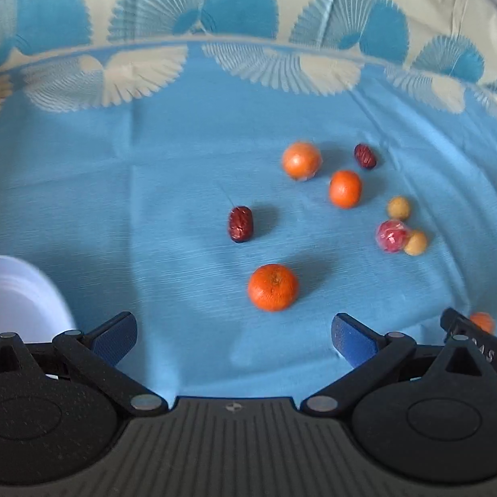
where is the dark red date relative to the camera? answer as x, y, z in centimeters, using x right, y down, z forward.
(0.3, -1.5, 24.1)
